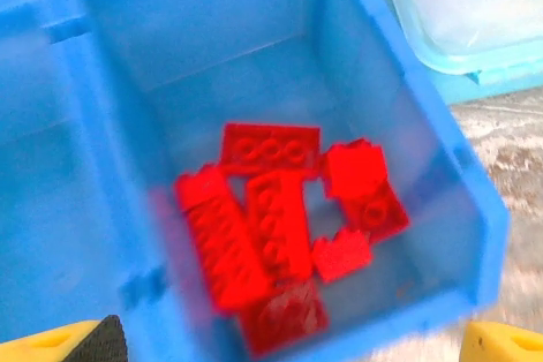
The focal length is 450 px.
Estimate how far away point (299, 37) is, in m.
0.339
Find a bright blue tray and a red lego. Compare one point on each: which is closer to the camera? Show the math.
Bright blue tray: at (70, 90), depth ≈ 21.1 cm
Red lego: at (255, 148), depth ≈ 29.1 cm
Comparison: 21.1 < 29.1
Closer: bright blue tray
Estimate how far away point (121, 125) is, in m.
0.211
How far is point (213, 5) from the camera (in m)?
0.283
